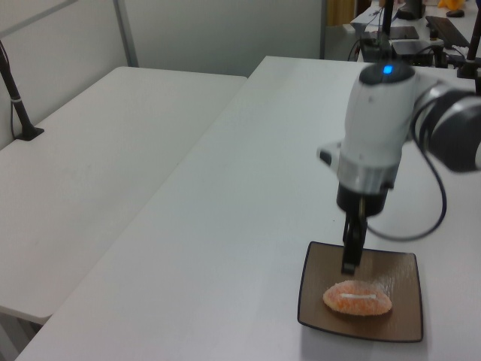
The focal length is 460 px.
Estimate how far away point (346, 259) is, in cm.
71.5
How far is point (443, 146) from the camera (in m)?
0.596
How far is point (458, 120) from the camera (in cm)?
57.9
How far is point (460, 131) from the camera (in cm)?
57.3
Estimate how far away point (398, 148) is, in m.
0.643
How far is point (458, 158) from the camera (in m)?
0.589
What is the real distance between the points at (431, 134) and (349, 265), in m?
0.237
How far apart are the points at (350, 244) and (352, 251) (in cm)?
1.3
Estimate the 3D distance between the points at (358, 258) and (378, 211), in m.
0.078
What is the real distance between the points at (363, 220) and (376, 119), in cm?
18.0
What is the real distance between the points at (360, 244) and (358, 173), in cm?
11.5
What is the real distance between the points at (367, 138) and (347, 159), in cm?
5.3
